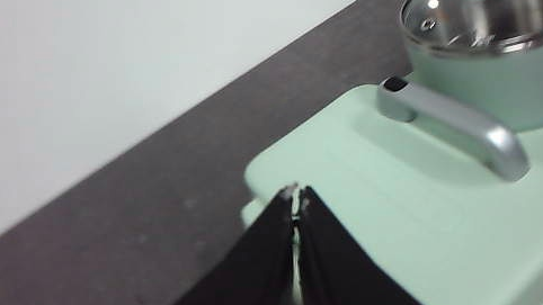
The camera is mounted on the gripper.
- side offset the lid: 168 millimeters to the right.
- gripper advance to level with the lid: 328 millimeters.
